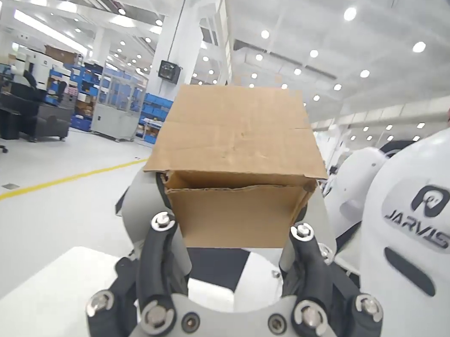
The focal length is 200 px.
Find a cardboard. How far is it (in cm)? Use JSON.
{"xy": [238, 154], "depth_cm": 10.1}
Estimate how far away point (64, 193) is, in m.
2.230
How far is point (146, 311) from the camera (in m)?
0.060
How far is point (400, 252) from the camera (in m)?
0.206
